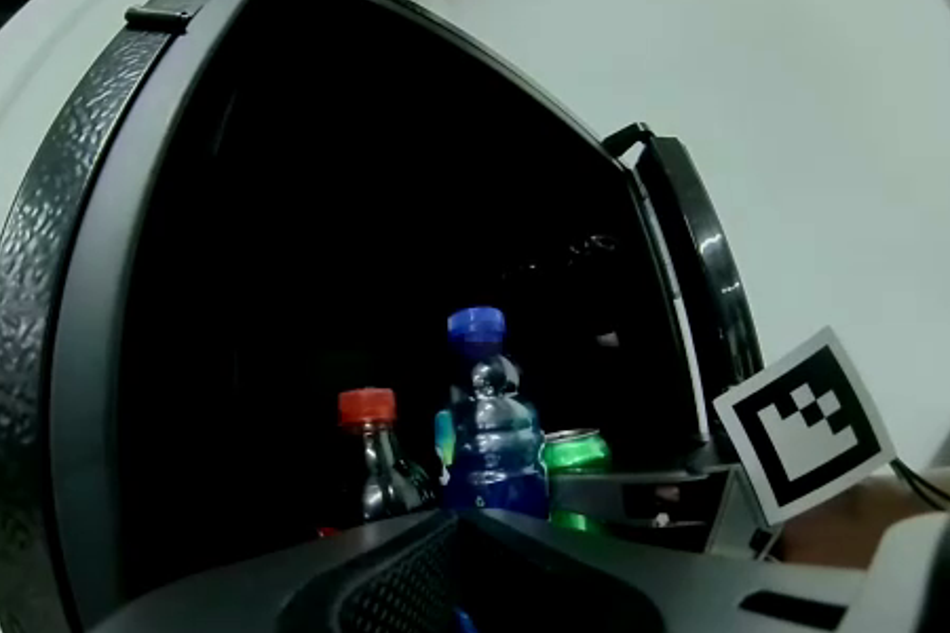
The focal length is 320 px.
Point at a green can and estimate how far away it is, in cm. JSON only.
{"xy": [566, 452], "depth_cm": 20.1}
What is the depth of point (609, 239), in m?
0.27
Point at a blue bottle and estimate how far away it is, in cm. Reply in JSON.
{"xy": [497, 471], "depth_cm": 16.8}
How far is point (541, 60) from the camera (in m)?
0.74
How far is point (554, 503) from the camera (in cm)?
18.9
